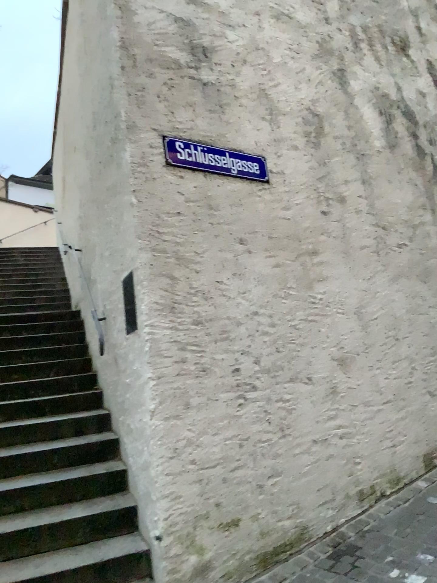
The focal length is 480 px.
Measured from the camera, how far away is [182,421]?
274 cm

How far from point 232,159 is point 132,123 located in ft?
2.47

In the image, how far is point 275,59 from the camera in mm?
4152

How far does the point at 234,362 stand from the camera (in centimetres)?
306

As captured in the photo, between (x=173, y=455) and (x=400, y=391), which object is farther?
(x=400, y=391)

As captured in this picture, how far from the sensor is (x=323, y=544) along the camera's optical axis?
296 cm

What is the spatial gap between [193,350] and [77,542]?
1.32 metres

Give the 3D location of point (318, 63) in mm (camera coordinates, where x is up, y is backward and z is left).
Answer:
(2071, -4535, -947)

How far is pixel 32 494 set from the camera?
3.18 meters

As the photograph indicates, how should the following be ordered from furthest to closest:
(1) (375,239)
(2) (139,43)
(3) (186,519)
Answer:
(1) (375,239)
(2) (139,43)
(3) (186,519)

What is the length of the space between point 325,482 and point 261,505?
1.87 ft

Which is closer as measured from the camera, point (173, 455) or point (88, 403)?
point (173, 455)

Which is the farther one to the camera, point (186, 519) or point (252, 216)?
point (252, 216)

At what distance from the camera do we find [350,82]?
476 centimetres

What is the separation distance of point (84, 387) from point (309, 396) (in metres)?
2.22

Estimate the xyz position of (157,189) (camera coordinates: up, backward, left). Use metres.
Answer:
(0.61, -3.05, 0.38)

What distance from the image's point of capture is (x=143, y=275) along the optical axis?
2887 mm

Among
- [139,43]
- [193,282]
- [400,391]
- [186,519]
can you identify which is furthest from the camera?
[400,391]

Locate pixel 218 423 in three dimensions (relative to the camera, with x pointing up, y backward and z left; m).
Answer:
(-0.82, -2.88, -0.01)

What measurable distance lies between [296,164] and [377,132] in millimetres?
1414

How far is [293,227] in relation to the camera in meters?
3.71

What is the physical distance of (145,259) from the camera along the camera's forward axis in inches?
114

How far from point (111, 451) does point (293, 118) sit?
120 inches
